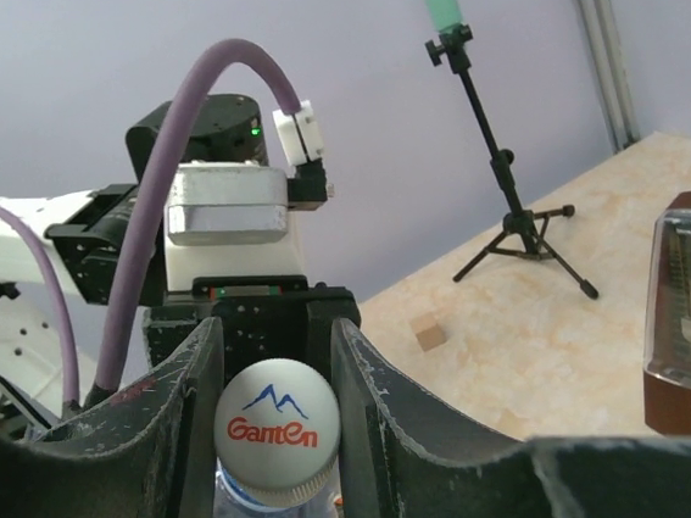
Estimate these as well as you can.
### Estimate how far from the lens pixel column 149, row 391 is. Round it.
9cm

### How far from the white cap at column 277, row 432 is pixel column 149, row 391? Round it.
3cm

### The white cap at column 277, row 432 — depth? Round it.
11cm

### Report the depth value at pixel column 308, row 471. Round it.
11cm

### am i right that pixel column 221, row 288 is further from camera than pixel column 233, row 408
Yes

### What's the depth of pixel column 157, row 4 in this frame? Round it.
64cm

### Please tell me the depth of pixel column 285, row 489 as seen from the camera. Round it.
11cm

### How far into the scene is pixel column 227, row 256, counting from the camera? Round it.
22cm

